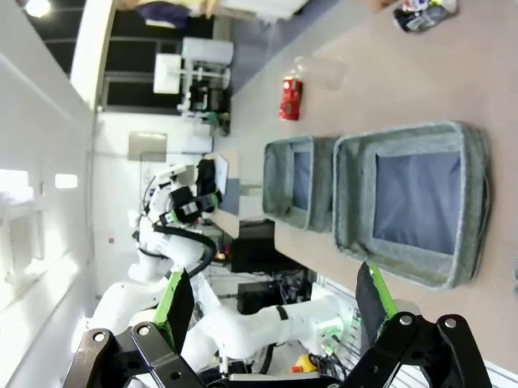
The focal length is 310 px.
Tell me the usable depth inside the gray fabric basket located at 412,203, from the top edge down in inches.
2.9 inches.
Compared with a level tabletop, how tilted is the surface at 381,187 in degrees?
4 degrees.
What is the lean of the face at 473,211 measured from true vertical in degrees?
2 degrees.
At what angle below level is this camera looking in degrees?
20 degrees.
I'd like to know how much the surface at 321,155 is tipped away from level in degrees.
86 degrees.
